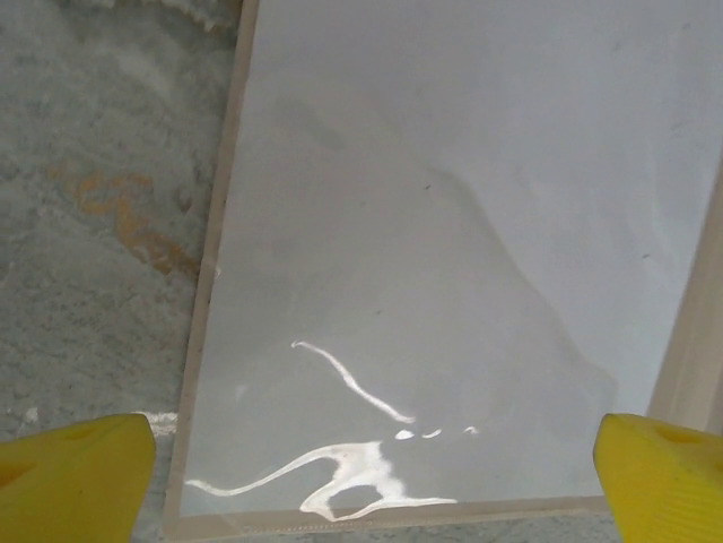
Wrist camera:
Which sits in front relative to the camera, the spot at (163, 436) or the spot at (576, 442)?
(A) the spot at (163, 436) (B) the spot at (576, 442)
(A) the spot at (163, 436)
The spot at (455, 115) closer than 20cm to the lens?
(A) No (B) Yes
(B) Yes
I'm trying to figure out if the spot at (24, 370) or the spot at (216, 520) is closer to the camera. Which?
(A) the spot at (24, 370) (B) the spot at (216, 520)
(A) the spot at (24, 370)
What's the as-the-crow-flies distance from the spot at (24, 370) to the spot at (320, 50)?
(A) 4cm (B) 7cm (C) 13cm
(C) 13cm
